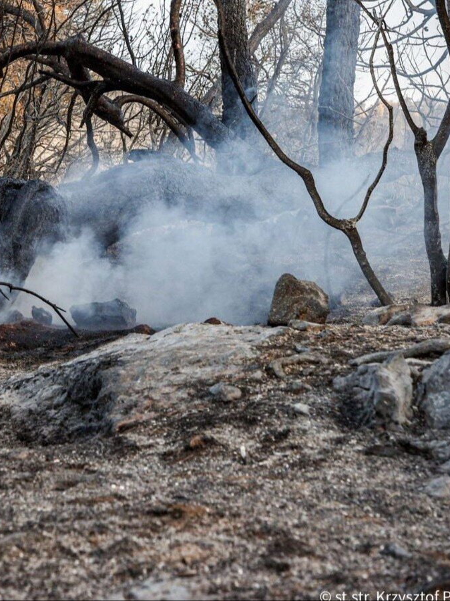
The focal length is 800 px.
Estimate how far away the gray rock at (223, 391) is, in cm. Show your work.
Opposite edges: (208, 389), (242, 395)
Actual size ≈ 11.5 cm
Apparent size = √((242 − 208)² + (395 − 389)²) = 35 px
Distance = focal length × actual size ÷ apparent size = 800 × 11.5 ÷ 35 = 262.9 cm
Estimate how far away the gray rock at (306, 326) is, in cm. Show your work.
Opposite edges: (288, 324), (323, 328)
Actual size ≈ 15.3 cm
Apparent size = √((323 − 288)² + (328 − 324)²) = 35 px
Distance = focal length × actual size ÷ apparent size = 800 × 15.3 ÷ 35 = 349.7 cm
